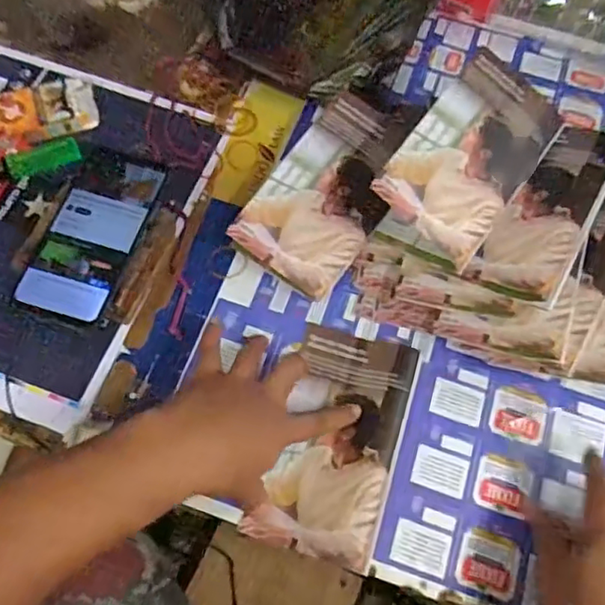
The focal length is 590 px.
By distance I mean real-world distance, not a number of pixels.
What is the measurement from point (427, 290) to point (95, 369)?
28.2 cm

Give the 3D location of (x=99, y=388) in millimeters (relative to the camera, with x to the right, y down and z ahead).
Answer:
(-165, 70, 481)

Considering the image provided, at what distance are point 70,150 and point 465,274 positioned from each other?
384mm

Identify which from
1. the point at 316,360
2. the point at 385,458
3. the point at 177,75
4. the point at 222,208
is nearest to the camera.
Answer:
the point at 385,458

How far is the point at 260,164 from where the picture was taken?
1.904 ft

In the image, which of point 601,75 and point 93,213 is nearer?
point 93,213

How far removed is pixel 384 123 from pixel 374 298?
0.161 meters

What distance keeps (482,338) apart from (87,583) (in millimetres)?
354

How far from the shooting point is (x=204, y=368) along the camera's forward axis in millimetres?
432

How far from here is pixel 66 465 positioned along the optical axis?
0.327 m

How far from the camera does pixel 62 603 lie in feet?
1.368

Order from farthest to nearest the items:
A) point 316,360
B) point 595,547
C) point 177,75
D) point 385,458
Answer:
1. point 177,75
2. point 316,360
3. point 385,458
4. point 595,547

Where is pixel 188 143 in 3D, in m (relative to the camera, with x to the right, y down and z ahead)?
(-0.113, -0.157, 0.584)

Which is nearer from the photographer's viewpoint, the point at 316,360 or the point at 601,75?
the point at 316,360

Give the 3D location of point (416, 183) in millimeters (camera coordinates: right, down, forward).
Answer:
(91, -95, 471)

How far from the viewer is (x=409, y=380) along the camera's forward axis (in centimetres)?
48.4

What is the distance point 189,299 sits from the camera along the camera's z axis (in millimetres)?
518

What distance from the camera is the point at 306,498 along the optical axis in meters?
0.451

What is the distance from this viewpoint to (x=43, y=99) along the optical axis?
0.573 meters

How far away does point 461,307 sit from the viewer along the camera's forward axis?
1.569 feet

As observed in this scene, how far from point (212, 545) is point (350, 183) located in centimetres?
34.0

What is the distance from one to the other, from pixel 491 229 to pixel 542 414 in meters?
0.158

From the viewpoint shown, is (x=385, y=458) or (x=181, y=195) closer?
(x=385, y=458)
